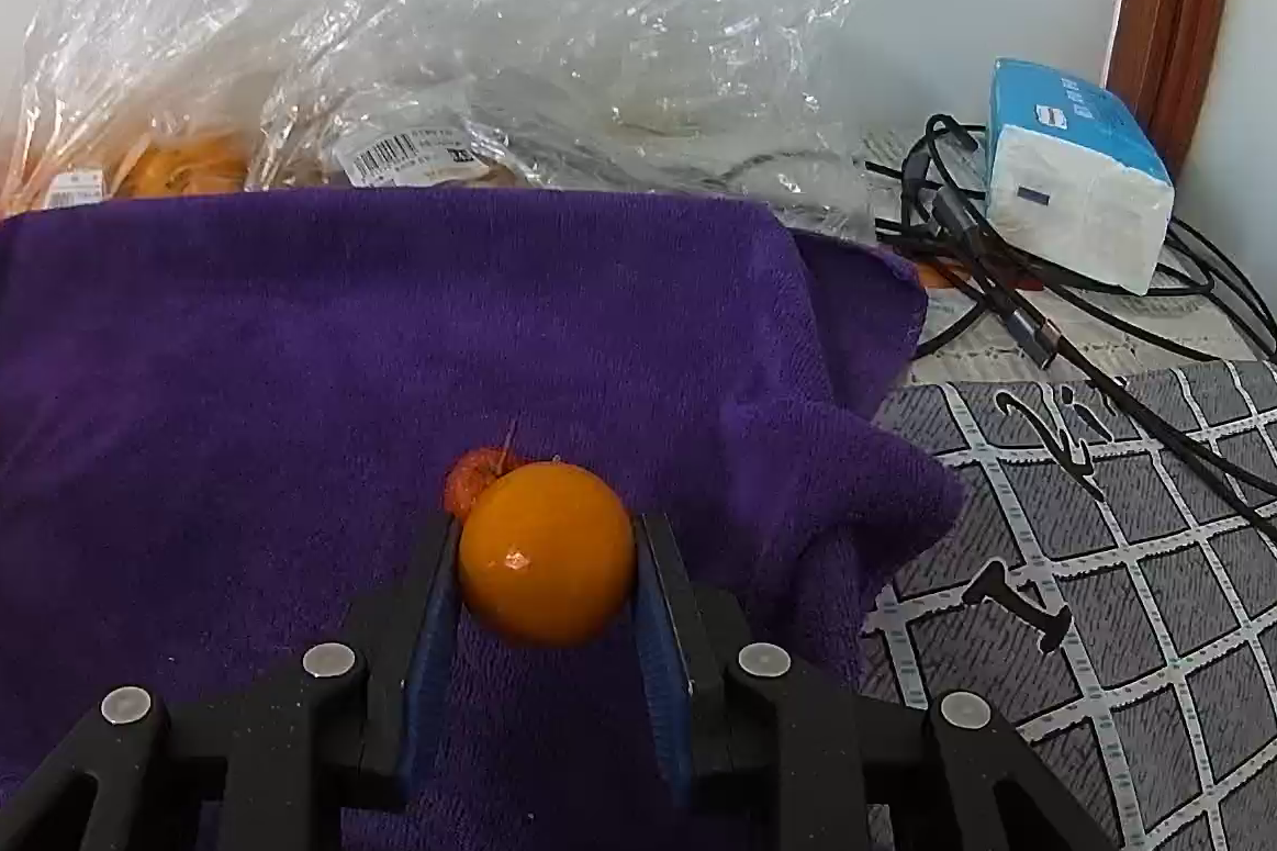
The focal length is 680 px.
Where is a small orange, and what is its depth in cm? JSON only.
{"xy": [547, 551], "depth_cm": 10.2}
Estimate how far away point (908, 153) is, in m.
0.308
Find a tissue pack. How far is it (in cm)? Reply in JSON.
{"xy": [1078, 185], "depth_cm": 20.7}
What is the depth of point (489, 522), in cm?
10.6
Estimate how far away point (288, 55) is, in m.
0.284
